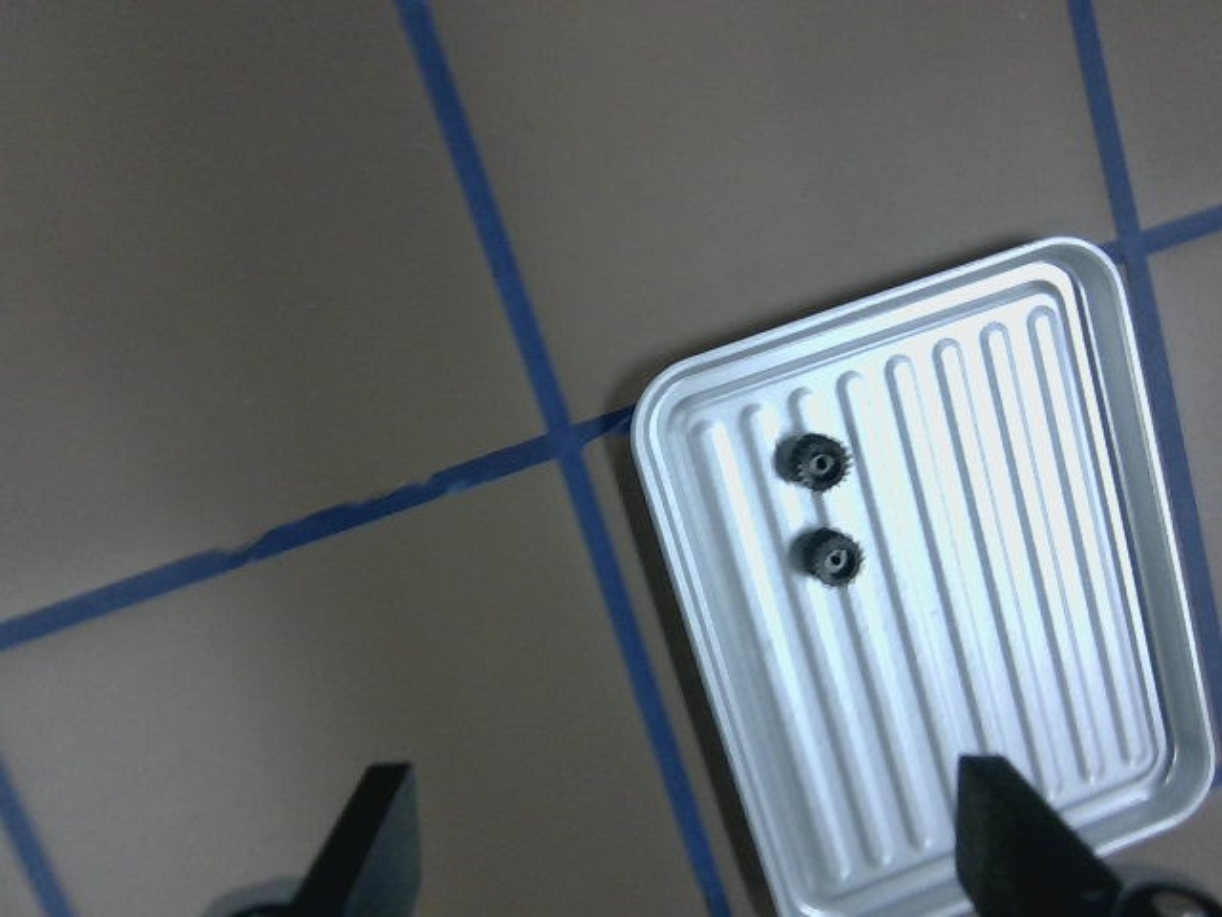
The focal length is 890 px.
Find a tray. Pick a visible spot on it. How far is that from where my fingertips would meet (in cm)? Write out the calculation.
Where the fingertips would meet: pixel (681, 780), depth ~ 16.0 cm
Tray: pixel (1012, 621), depth ~ 35.6 cm
Ahead = object depth - fingertip depth = 35.6 - 16.0 = 19.6 cm
Right of the fingertips ~ 14.8 cm
Down from the fingertips ~ 0.7 cm
Total distance = sqrt(ahead**2 + right**2 + down**2) = sqrt(19.6**2 + 14.8**2 + 0.7**2) = 24.6 cm
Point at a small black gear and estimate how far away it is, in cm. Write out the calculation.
Location: (812, 459)
Edges: (782, 447), (845, 474)
Apparent size = sqrt((845 - 782)**2 + (474 - 447)**2) = 69 px
True size ~ 2.6 cm
Distance from the camera = focal length * true size / apparent size = 890 * 2.6 / 69 = 33.5 cm
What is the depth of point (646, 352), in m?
0.323
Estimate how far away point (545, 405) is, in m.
0.322
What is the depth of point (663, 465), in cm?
32.7
